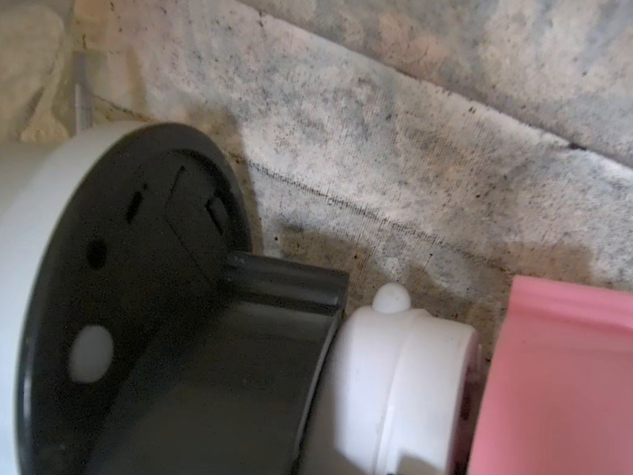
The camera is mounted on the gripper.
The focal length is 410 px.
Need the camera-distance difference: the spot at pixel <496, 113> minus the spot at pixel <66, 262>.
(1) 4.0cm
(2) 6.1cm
(1)
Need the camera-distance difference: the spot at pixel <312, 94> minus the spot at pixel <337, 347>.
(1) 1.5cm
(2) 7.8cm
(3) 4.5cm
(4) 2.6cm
(3)
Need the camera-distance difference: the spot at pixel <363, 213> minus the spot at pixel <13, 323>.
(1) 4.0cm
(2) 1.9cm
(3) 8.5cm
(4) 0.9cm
(3)
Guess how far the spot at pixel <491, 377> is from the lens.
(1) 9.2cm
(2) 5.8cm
(1)
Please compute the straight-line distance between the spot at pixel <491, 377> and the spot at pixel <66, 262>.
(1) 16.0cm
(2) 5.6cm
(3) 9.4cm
(3)
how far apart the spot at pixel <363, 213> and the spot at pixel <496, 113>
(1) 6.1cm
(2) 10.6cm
(1)
